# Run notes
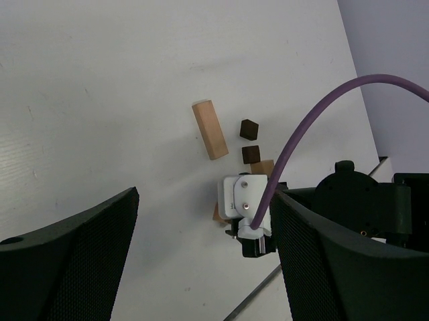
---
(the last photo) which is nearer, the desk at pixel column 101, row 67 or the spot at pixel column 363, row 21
desk at pixel column 101, row 67

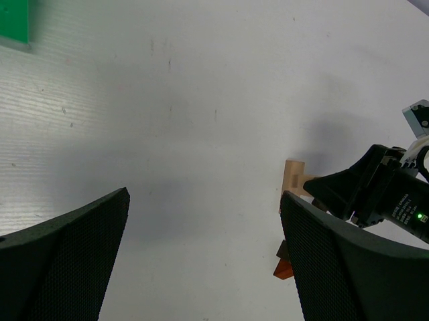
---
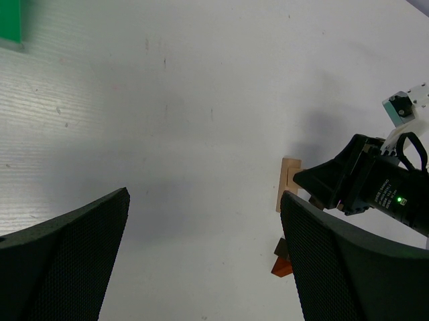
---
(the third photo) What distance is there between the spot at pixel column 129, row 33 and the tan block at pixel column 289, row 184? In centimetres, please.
31.0

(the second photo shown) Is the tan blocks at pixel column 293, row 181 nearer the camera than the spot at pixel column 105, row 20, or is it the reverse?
spot at pixel column 105, row 20

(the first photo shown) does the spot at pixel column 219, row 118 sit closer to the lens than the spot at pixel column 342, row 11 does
Yes.

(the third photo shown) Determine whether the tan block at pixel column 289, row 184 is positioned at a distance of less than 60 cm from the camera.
Yes.

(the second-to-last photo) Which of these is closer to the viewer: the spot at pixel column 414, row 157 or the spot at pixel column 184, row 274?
spot at pixel column 414, row 157

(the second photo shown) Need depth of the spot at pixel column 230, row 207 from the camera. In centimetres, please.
38.5

